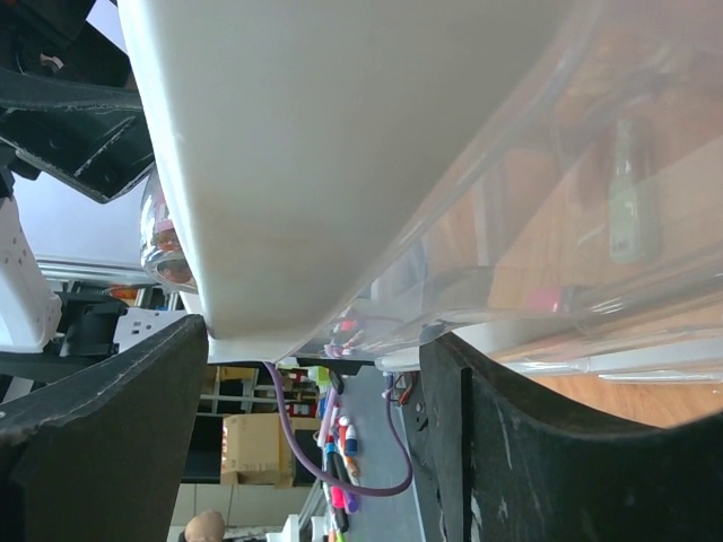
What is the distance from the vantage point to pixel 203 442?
4000mm

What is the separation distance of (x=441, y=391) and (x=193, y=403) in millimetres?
66

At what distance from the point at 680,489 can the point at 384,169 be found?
2.54 inches

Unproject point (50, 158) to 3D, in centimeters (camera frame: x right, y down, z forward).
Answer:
(-15.1, -5.5, 22.4)

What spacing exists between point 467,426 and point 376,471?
629 millimetres

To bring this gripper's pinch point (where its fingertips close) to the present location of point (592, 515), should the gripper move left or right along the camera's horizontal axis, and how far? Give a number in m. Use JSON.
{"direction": "right", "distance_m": 0.042}

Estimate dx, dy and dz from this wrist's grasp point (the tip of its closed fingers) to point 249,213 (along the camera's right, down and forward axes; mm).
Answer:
(-7, -28, -53)

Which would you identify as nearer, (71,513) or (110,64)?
(71,513)

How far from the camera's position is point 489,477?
8.2cm

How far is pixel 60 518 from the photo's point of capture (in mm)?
67

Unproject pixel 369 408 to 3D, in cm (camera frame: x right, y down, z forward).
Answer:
(1.2, 20.6, 73.2)

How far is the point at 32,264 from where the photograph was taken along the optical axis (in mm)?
421

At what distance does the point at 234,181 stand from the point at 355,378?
2.510 ft

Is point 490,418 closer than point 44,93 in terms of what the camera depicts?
Yes

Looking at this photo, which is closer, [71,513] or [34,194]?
[71,513]

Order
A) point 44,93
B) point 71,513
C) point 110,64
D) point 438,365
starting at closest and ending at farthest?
point 71,513 → point 438,365 → point 44,93 → point 110,64

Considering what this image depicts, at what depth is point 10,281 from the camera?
0.40 m

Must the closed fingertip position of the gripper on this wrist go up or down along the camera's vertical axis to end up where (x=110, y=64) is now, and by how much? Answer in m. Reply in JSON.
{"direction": "up", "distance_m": 0.142}

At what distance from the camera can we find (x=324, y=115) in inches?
3.03

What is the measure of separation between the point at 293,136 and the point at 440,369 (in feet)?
0.22

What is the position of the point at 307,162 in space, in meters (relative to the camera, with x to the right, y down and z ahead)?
(-0.010, -0.019, 0.085)

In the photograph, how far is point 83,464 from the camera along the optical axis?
0.240 ft

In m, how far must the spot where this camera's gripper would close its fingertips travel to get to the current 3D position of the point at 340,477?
0.72

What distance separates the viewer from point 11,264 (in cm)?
38.8

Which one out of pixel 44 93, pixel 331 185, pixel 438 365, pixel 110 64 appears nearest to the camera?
pixel 331 185

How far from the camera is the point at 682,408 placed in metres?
0.24

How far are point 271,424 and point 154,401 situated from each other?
406.8 cm
